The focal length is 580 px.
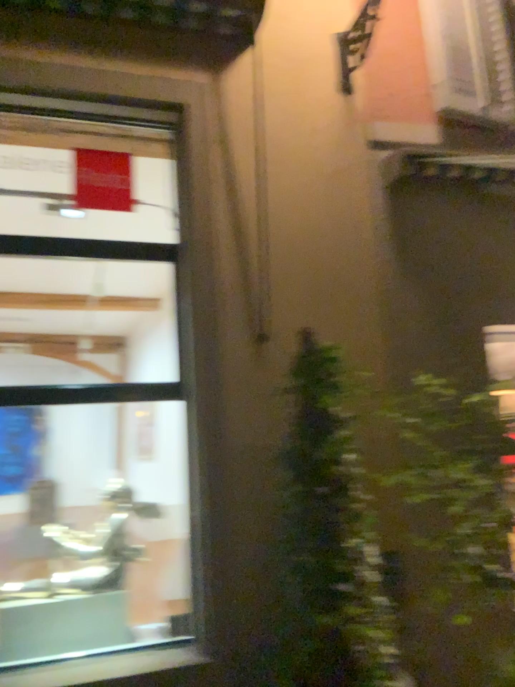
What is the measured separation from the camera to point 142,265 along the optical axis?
331 centimetres

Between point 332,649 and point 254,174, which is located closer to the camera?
point 332,649

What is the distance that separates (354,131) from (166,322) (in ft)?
5.90

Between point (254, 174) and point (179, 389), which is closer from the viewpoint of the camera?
point (179, 389)

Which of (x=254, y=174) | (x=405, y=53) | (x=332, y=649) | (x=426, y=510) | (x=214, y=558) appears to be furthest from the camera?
(x=405, y=53)

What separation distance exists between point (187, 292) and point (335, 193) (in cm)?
115

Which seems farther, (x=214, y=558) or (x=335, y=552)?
(x=214, y=558)

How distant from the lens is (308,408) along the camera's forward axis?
3.10m

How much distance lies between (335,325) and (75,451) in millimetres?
1641

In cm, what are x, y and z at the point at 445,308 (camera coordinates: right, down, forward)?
(121, -18, 371)

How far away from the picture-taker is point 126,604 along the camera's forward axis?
3.15 meters

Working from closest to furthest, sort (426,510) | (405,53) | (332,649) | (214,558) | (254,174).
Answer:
(332,649) < (214,558) < (426,510) < (254,174) < (405,53)

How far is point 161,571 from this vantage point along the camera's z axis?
127 inches

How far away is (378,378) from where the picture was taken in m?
3.53

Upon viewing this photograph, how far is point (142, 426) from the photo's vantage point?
320 centimetres

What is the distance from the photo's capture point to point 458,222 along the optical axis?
3.83 metres

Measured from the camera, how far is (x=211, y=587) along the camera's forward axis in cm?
300

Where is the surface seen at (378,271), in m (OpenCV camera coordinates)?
(0.77, -0.41, 3.66)

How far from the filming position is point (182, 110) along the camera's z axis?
3541 mm

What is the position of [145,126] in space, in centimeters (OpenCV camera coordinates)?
(-68, -128, 353)

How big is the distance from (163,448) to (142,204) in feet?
4.68

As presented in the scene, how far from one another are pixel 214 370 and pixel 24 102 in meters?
1.87

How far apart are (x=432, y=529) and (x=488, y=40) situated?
3191 mm
